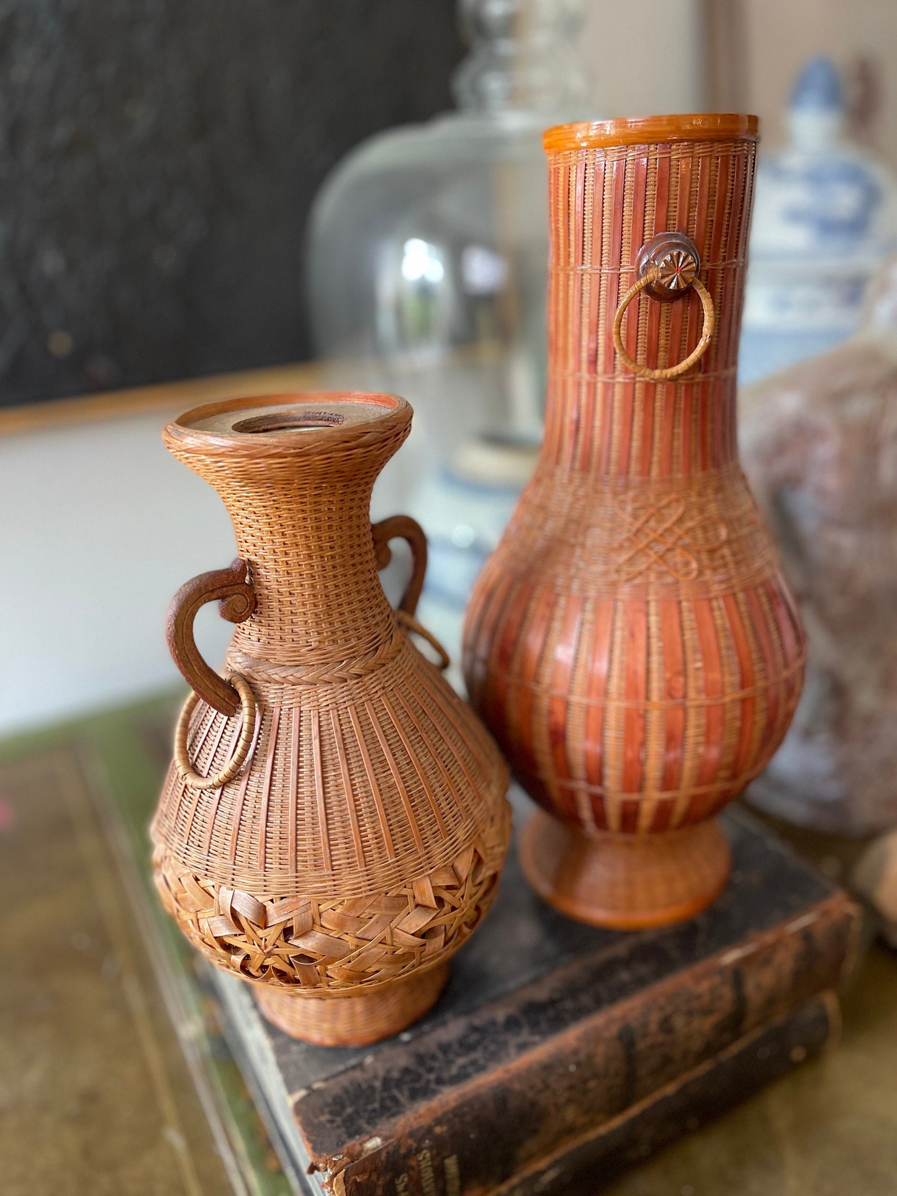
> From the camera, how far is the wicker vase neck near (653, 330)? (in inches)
16.0 in
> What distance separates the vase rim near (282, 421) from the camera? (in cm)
40.2 cm
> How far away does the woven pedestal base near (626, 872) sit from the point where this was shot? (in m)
0.478 m
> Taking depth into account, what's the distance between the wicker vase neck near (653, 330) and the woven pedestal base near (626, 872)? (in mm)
195 mm
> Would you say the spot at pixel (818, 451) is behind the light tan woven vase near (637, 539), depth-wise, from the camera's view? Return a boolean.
true
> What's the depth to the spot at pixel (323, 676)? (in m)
0.398 m
